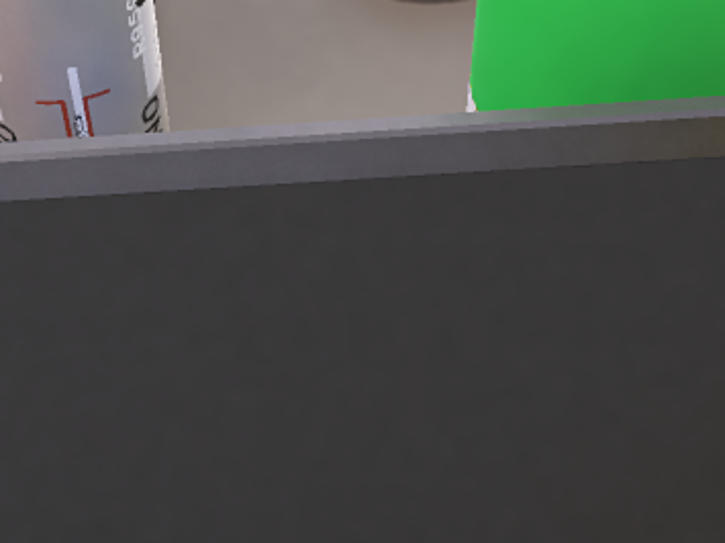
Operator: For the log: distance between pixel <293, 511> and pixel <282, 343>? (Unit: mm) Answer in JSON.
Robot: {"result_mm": 44}
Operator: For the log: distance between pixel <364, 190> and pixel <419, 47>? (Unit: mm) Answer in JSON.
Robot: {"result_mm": 401}
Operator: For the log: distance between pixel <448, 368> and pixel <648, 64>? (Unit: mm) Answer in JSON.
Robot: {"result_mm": 82}
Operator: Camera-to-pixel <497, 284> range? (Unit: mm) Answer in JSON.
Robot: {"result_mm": 243}
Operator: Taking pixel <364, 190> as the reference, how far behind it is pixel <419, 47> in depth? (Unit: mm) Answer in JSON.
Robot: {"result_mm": 388}
